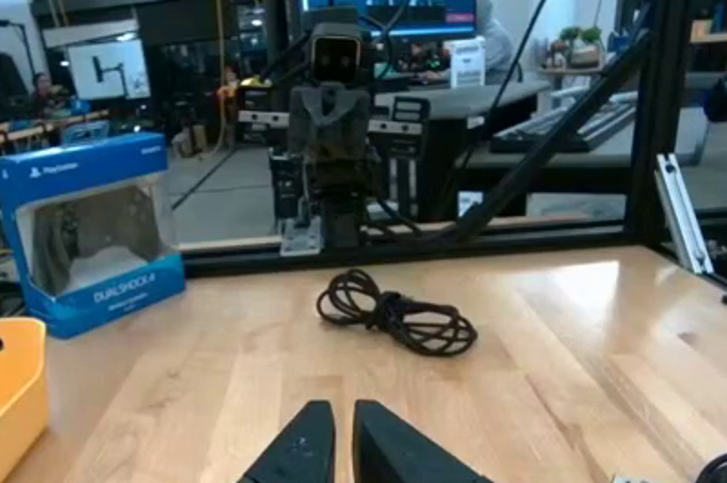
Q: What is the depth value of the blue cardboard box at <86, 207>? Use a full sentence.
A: Seen from the camera, the blue cardboard box at <86, 207> lies at a depth of 61.4 cm.
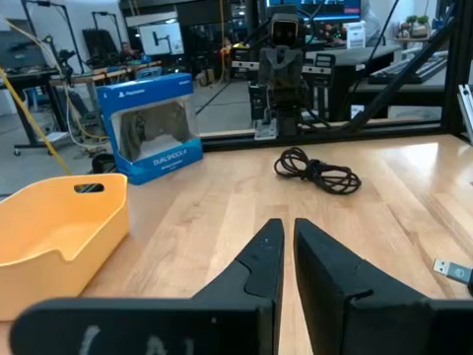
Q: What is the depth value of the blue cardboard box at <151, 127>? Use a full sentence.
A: Seen from the camera, the blue cardboard box at <151, 127> lies at a depth of 62.6 cm.
